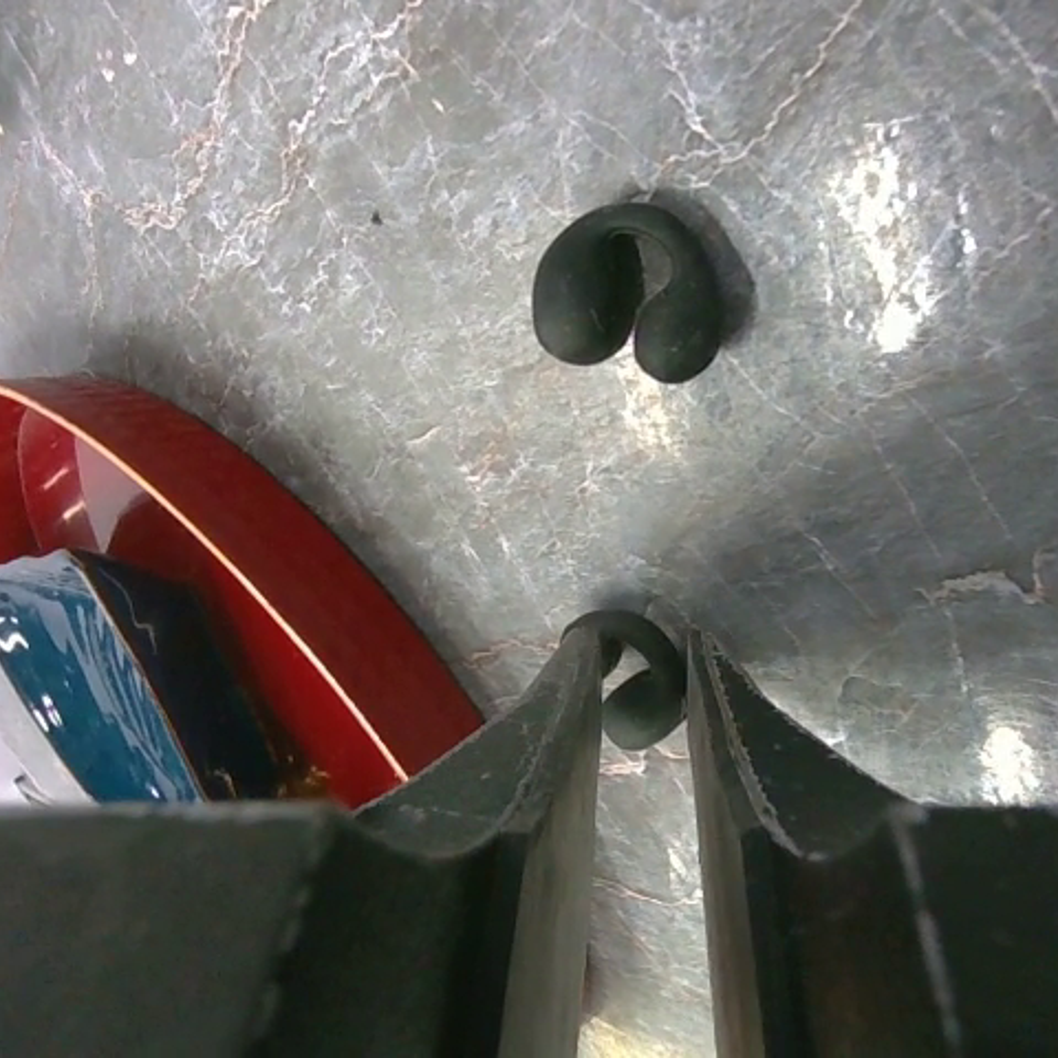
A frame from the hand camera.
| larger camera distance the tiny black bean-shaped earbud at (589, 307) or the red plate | The red plate. |
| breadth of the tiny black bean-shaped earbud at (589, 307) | 1.0 inches. |
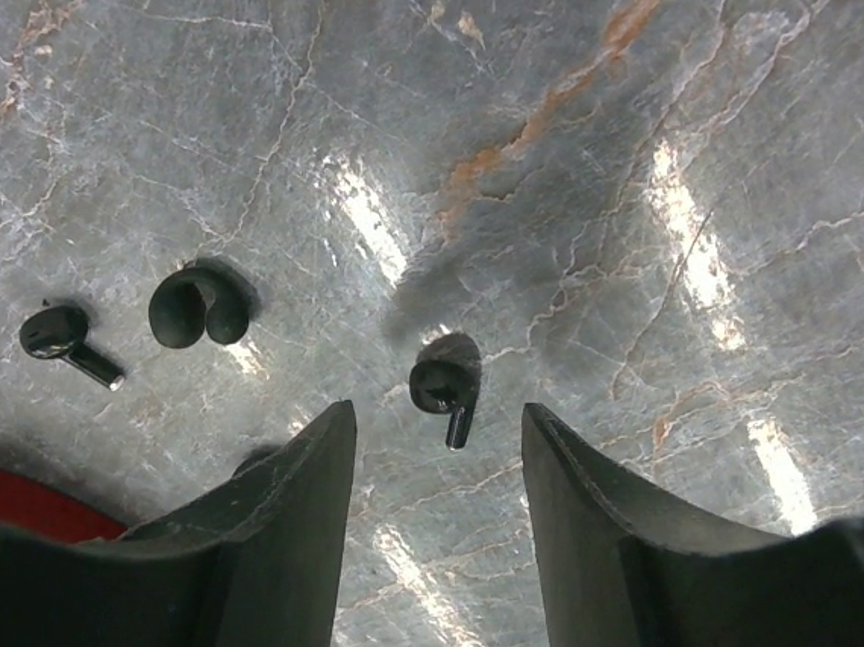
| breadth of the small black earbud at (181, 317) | 1.0 inches. |
